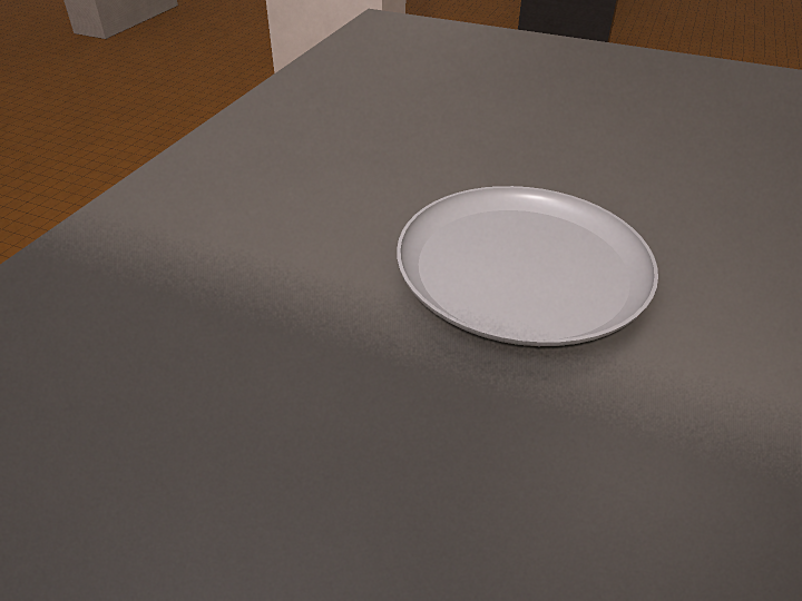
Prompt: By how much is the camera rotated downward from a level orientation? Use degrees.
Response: 41 deg

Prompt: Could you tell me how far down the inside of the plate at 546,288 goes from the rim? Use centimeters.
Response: 1.2 centimeters

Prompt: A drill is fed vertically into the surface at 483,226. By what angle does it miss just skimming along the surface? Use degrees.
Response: 90 deg

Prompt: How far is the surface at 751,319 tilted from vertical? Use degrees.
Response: 90 deg

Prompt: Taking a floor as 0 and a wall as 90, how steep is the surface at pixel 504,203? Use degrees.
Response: 34 deg

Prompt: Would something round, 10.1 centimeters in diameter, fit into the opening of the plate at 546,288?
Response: Yep

